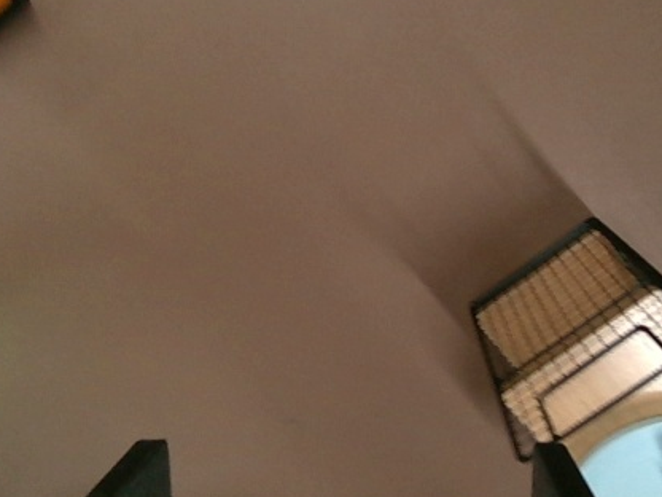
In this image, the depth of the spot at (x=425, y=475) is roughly 71.1 cm.
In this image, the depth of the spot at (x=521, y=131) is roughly 57.5 cm.
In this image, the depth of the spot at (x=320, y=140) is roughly 59.7 cm.
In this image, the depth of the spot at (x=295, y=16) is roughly 56.2 cm.
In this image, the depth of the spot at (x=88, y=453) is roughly 73.9 cm.
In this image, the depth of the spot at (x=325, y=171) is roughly 60.6 cm.
